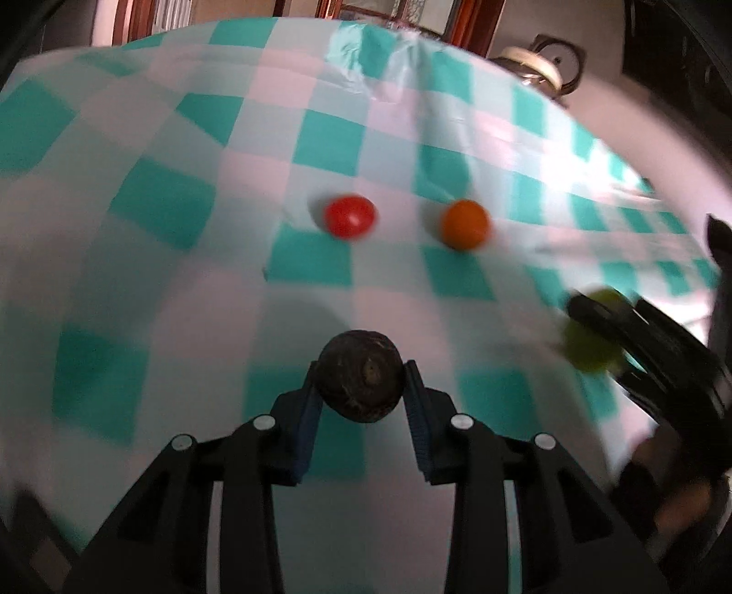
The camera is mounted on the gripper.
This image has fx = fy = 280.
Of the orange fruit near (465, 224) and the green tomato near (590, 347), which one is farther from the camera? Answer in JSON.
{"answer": "orange fruit"}
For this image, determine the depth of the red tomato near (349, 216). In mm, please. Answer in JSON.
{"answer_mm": 187}
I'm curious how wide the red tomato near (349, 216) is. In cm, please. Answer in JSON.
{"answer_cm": 3.9}
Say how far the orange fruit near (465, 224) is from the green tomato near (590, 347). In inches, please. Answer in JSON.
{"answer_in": 5.3}
